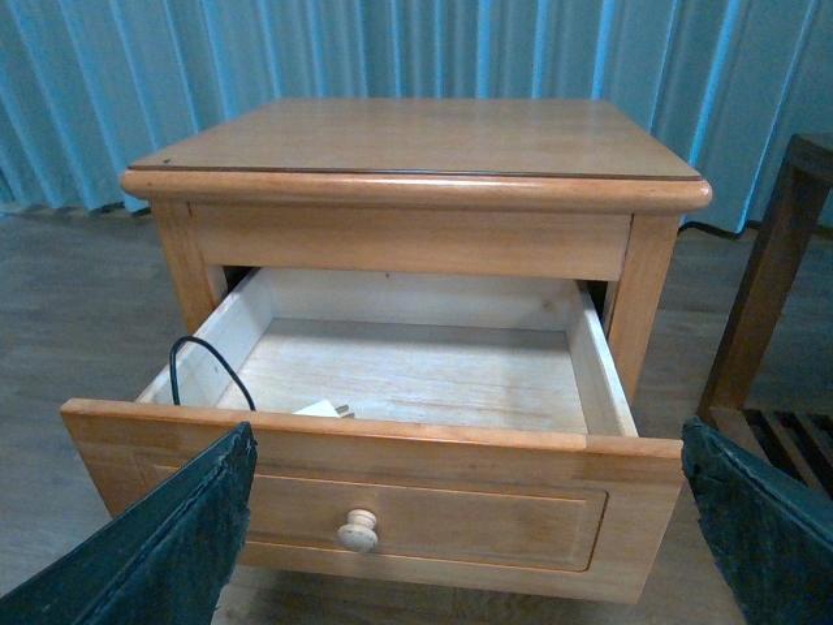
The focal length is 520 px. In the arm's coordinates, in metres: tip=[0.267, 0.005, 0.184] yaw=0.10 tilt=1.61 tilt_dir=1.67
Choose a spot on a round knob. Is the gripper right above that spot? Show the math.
Round knob: at (358, 529)
Going straight down, the gripper lands: below the picture
Gap right in the picture ≈ -0.050 m
Gap up in the picture ≈ 0.137 m
Picture right, in the arm's axes = (cos(yaw), sin(yaw)) = (cos(0.10), sin(0.10)) = (0.995, 0.100)
Picture up, in the arm's axes = (-sin(yaw), cos(yaw)) = (-0.100, 0.995)
Move = gap right × picture right + gap up × picture up = -0.050 × (0.995, 0.100) + 0.137 × (-0.100, 0.995) = (-0.063, 0.131) m
Target = tip + move = (0.267, 0.005) + (-0.063, 0.131) = (0.204, 0.136) m
Length of the move = √((-0.063)² + 0.131²) = 0.145 m
Lined up (within 0.02 m)? 0.145 ≥ 0.02, so no
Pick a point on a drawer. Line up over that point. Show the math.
Drawer: at (391, 448)
Going straight down, the gripper lands: below the picture
Gap right in the picture ≈ -0.028 m
Gap up in the picture ≈ 0.146 m
Picture right, in the arm's axes = (cos(yaw), sin(yaw)) = (cos(0.10), sin(0.10)) = (0.995, 0.100)
Picture up, in the arm's axes = (-sin(yaw), cos(yaw)) = (-0.100, 0.995)
Move = gap right × picture right + gap up × picture up = -0.028 × (0.995, 0.100) + 0.146 × (-0.100, 0.995) = (-0.042, 0.142) m
Target = tip + move = (0.267, 0.005) + (-0.042, 0.142) = (0.225, 0.147) m
Length of the move = √((-0.042)² + 0.142²) = 0.148 m
Lined up before the move (within 0.02 m)? 0.148 ≥ 0.02, so no
